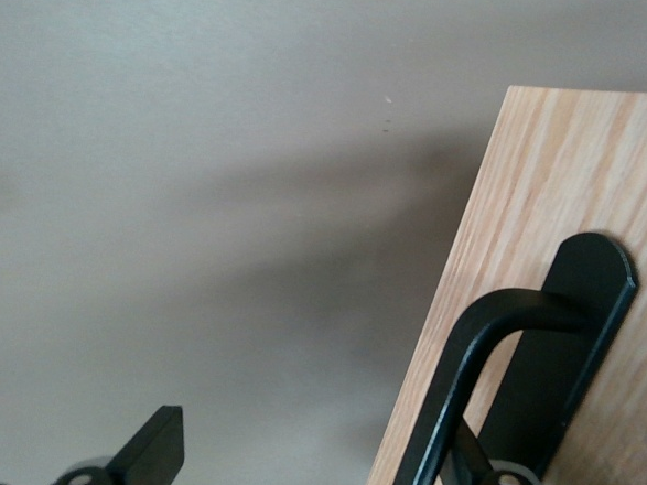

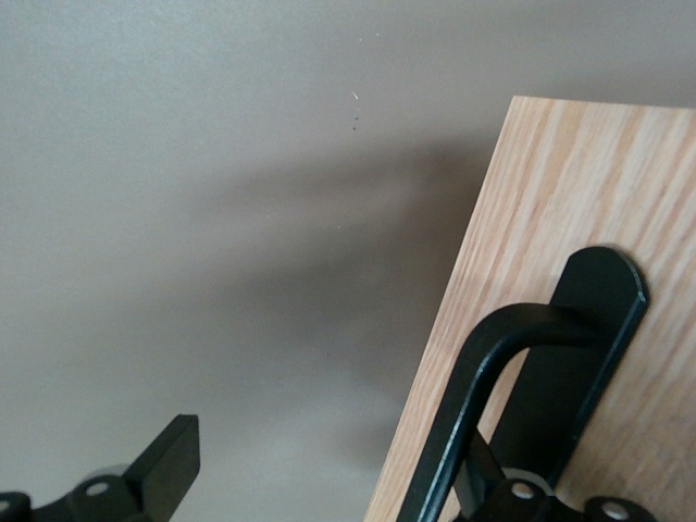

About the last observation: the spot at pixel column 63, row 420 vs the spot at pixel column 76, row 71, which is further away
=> The spot at pixel column 63, row 420.
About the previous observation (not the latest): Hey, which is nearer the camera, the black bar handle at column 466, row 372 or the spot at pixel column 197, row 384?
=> The black bar handle at column 466, row 372.
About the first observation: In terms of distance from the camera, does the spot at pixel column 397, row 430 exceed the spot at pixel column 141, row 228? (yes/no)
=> No.
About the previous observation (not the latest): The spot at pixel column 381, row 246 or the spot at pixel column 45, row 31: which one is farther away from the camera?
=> The spot at pixel column 381, row 246.
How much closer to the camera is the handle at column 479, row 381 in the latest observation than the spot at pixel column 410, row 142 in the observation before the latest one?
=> 22.5 cm.
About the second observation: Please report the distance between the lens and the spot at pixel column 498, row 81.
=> 33.0 cm.
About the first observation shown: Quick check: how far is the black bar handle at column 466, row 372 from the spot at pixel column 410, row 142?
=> 25.6 cm.
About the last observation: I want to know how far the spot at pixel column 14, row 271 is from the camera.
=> 31.6 cm.
